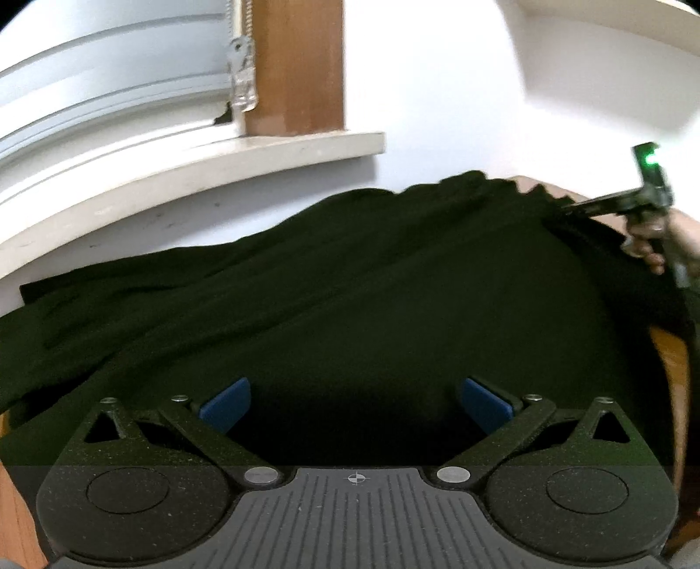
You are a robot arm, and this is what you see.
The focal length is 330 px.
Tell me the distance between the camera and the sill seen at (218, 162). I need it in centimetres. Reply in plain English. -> Around 23.8 cm.
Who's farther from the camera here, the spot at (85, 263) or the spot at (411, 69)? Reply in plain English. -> Farther: the spot at (411, 69)
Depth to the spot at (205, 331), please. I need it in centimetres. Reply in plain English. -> Close to 19.2 cm.
